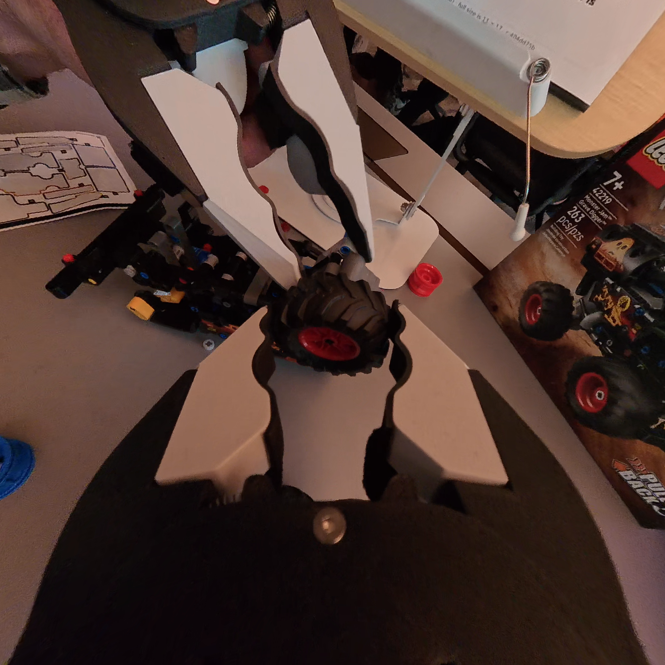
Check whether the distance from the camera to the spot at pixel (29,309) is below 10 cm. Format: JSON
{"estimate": false}
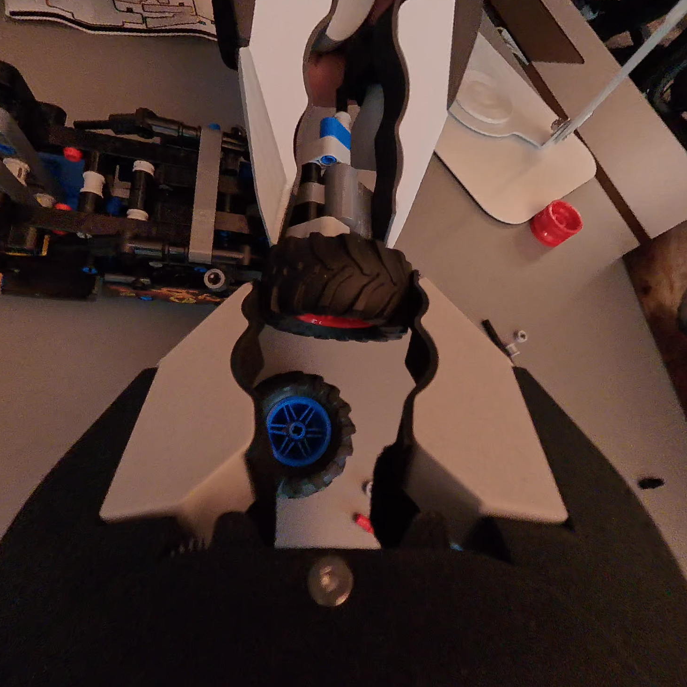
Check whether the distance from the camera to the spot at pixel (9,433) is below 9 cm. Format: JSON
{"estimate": false}
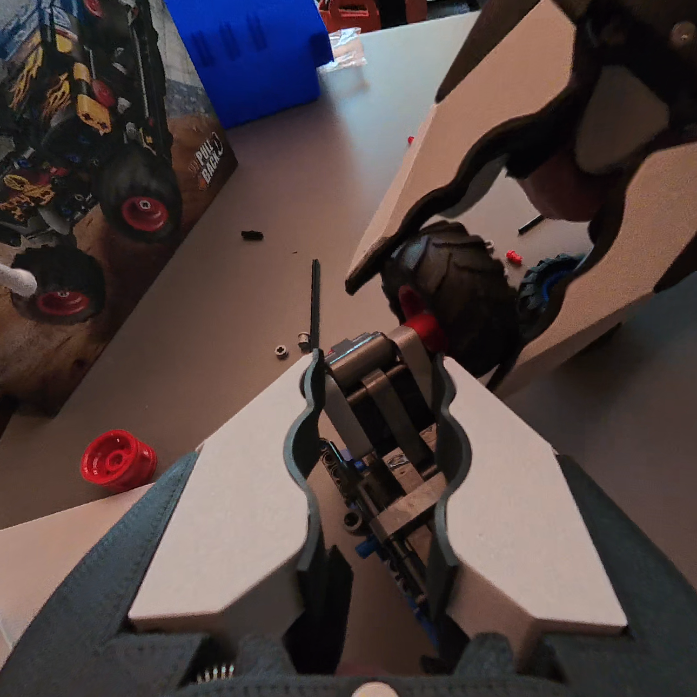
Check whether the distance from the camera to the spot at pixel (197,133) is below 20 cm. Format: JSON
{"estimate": false}
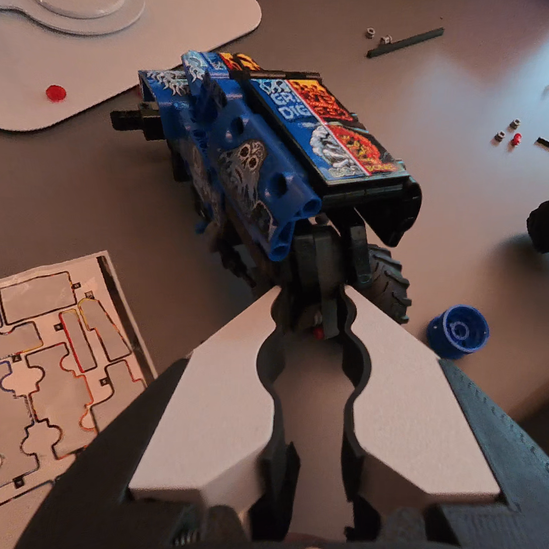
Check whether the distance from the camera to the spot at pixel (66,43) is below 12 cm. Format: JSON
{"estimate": false}
